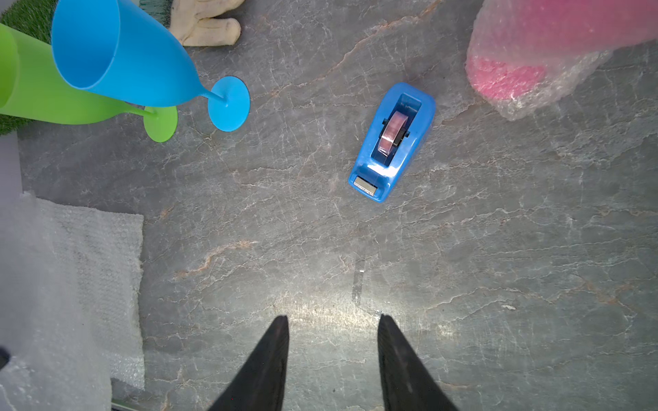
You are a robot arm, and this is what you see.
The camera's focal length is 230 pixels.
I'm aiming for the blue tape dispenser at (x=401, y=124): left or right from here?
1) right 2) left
1)
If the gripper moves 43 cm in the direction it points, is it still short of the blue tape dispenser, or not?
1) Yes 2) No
2)
